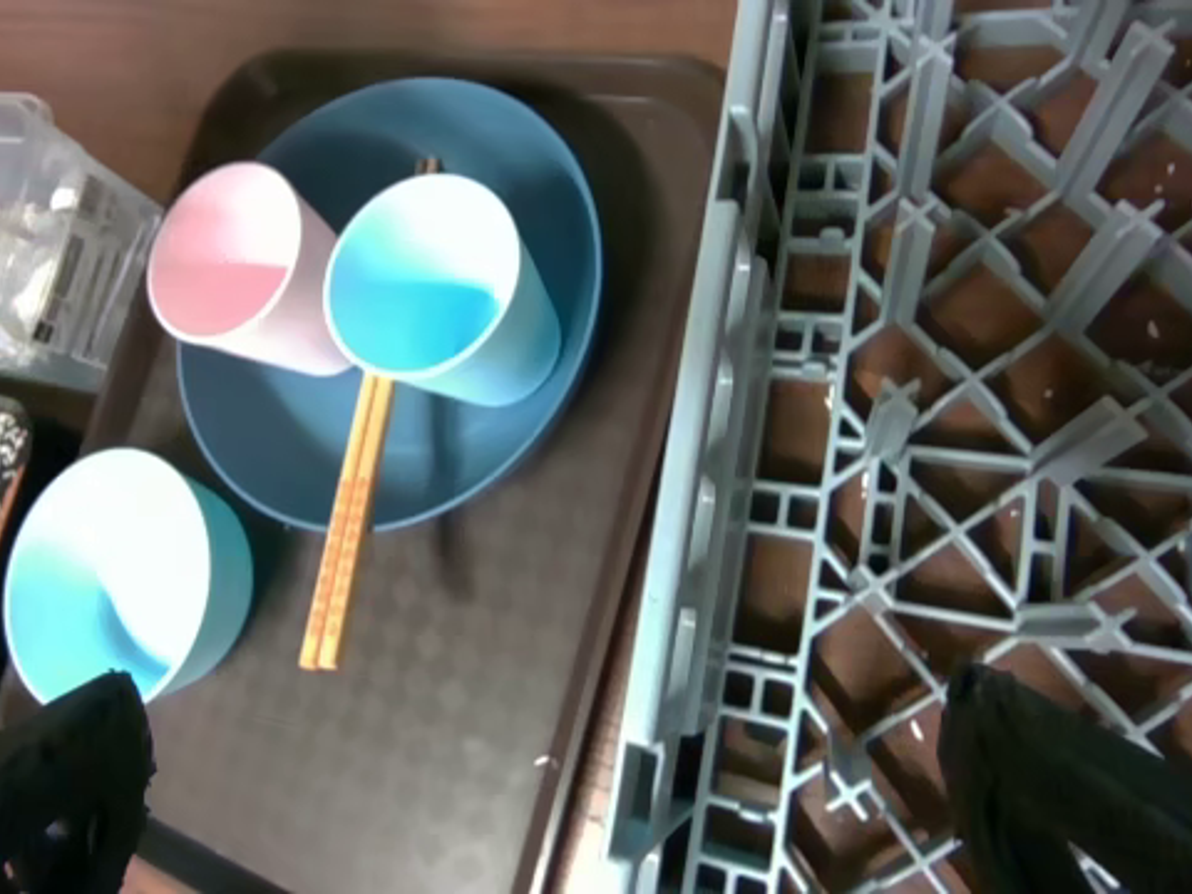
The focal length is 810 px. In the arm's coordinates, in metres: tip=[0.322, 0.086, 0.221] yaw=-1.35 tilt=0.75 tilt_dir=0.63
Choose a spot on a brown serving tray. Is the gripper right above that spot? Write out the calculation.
Brown serving tray: pixel (371, 778)
Spot straight below the gripper: (735, 681)
Error right in the picture ≈ -0.155 m
Error up in the picture ≈ -0.044 m
Picture right, in the arm's axes = (cos(yaw), sin(yaw)) = (cos(-1.35), sin(-1.35)) = (0.219, -0.976)
Picture up, in the arm's axes = (-sin(yaw), cos(yaw)) = (0.976, 0.219)
Move = error right * picture right + error up * picture up = -0.155 * (0.219, -0.976) + (-0.044) * (0.976, 0.219) = (-0.077, 0.142) m
Target = tip + move = (0.322, 0.086) + (-0.077, 0.142) = (0.245, 0.228) m
Length of the move = sqrt((-0.077)^2 + 0.142^2) = 0.162 m
Lined up (within 0.02 m)? 0.162 >= 0.02, so no
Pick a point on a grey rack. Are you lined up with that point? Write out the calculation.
Grey rack: pixel (808, 194)
Spot straight below the gripper: (735, 681)
Error right in the picture ≈ 0.039 m
Error up in the picture ≈ 0.185 m
Picture right, in the arm's axes = (cos(yaw), sin(yaw)) = (cos(-1.35), sin(-1.35)) = (0.219, -0.976)
Picture up, in the arm's axes = (-sin(yaw), cos(yaw)) = (0.976, 0.219)
Move = error right * picture right + error up * picture up = 0.039 * (0.219, -0.976) + 0.185 * (0.976, 0.219) = (0.189, 0.002) m
Target = tip + move = (0.322, 0.086) + (0.189, 0.002) = (0.511, 0.088) m
Length of the move = sqrt(0.189^2 + 0.002^2) = 0.189 m
Lined up (within 0.02 m)? 0.189 >= 0.02, so no
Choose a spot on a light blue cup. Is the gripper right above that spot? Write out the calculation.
Light blue cup: pixel (127, 582)
Spot straight below the gripper: (735, 681)
Error right in the picture ≈ -0.300 m
Error up in the picture ≈ 0.042 m
Picture right, in the arm's axes = (cos(yaw), sin(yaw)) = (cos(-1.35), sin(-1.35)) = (0.219, -0.976)
Picture up, in the arm's axes = (-sin(yaw), cos(yaw)) = (0.976, 0.219)
Move = error right * picture right + error up * picture up = -0.300 * (0.219, -0.976) + 0.042 * (0.976, 0.219) = (-0.025, 0.302) m
Target = tip + move = (0.322, 0.086) + (-0.025, 0.302) = (0.297, 0.388) m
Length of the move = sqrt((-0.025)^2 + 0.302^2) = 0.303 m
Lined up (within 0.02 m)? 0.303 >= 0.02, so no
